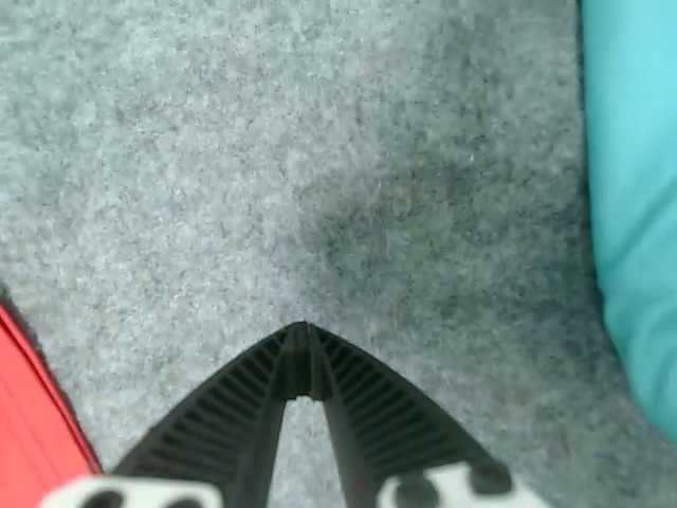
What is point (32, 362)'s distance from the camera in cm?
15.2

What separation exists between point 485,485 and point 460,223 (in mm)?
86

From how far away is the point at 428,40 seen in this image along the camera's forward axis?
5.63 inches

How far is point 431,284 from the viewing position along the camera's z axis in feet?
0.481

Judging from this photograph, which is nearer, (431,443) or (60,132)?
(431,443)

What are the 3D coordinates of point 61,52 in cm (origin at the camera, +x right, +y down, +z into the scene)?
(-8.6, -6.3, 14.9)

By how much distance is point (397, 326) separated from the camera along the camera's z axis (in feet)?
0.485

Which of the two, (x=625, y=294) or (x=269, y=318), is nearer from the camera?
(x=625, y=294)

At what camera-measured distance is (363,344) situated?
0.149m

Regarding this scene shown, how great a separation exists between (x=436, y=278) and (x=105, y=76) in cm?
12.0

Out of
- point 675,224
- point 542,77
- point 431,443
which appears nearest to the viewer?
point 431,443

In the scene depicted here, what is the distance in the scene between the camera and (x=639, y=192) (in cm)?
12.6

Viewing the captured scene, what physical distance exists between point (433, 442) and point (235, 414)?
38mm

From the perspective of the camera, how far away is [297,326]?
0.125 metres

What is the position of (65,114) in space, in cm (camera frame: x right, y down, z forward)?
(-8.5, -4.4, 14.9)

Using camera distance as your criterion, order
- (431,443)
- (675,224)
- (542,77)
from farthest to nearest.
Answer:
(542,77), (675,224), (431,443)

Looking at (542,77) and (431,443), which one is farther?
(542,77)

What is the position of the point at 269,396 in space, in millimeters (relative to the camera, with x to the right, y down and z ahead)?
(-14, 29, 100)

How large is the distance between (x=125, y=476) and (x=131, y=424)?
0.087 m

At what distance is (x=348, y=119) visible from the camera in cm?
14.5

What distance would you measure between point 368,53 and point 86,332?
0.124 m

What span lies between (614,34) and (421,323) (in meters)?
0.096

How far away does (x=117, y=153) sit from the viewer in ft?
0.490
